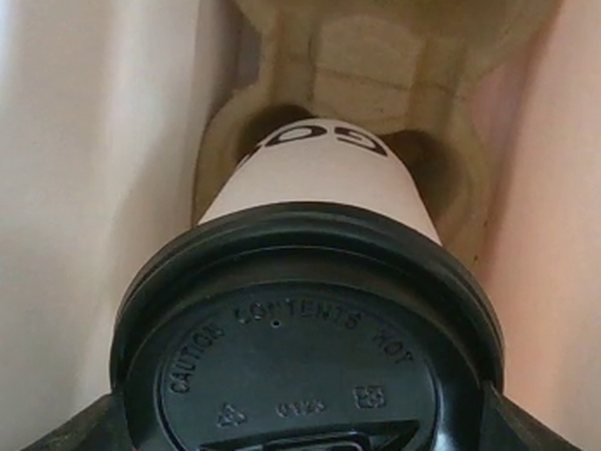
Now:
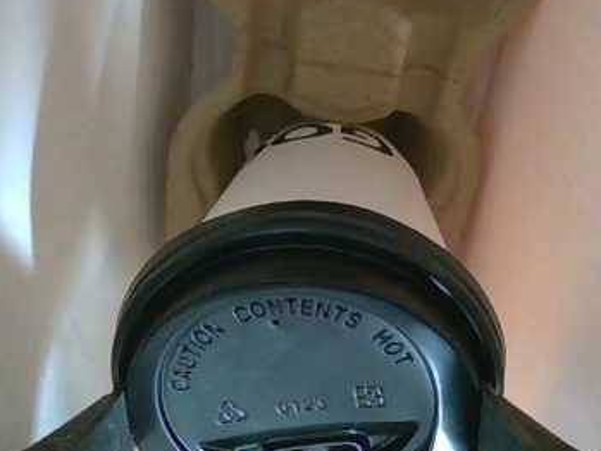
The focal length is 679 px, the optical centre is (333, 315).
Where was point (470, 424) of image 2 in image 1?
on the gripper
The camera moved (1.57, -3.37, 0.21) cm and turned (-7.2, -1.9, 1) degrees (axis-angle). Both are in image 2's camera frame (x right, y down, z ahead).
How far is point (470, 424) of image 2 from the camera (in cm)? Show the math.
Same point in image 1: it moves with the camera, so can't triangulate
Depth by eye ~ 13.3 cm
